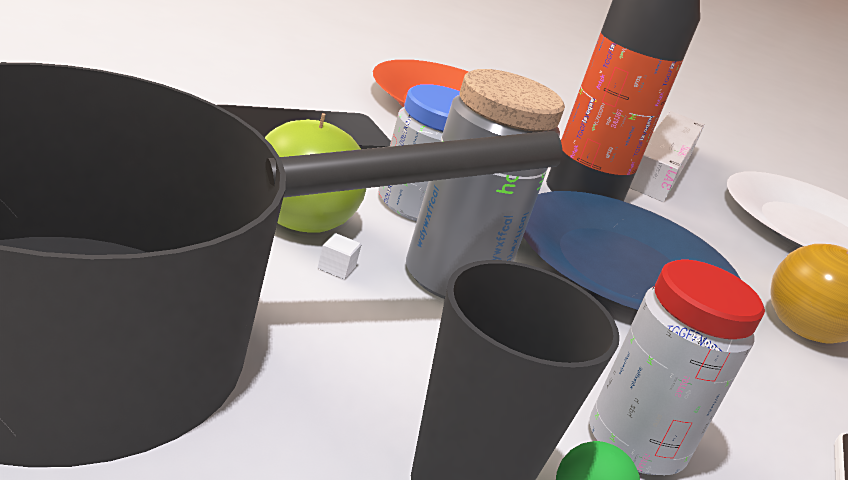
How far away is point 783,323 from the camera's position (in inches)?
27.79

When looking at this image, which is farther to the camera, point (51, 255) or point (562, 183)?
point (562, 183)

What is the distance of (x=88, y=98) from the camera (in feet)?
1.645

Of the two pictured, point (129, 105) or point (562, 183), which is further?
point (562, 183)

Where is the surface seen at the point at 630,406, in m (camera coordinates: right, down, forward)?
(0.114, 0.092, 0.478)

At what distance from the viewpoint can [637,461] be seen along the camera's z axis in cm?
48.6

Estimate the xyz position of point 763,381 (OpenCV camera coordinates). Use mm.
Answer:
(242, 101, 619)

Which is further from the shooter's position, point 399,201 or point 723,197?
point 723,197

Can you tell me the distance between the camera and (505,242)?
0.580 m

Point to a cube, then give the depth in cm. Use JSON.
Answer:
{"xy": [339, 256], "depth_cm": 58.3}

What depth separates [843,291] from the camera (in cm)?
64.7

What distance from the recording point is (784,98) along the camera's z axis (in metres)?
1.398

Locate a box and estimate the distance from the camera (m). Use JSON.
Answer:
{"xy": [666, 155], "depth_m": 0.874}

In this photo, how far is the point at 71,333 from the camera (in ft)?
1.164

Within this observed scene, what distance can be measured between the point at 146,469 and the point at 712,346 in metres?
0.286

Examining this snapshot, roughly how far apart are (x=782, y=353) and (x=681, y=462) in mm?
218

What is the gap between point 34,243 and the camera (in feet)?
1.728

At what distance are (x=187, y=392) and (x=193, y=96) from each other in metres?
0.179

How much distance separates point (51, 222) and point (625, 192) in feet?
1.645
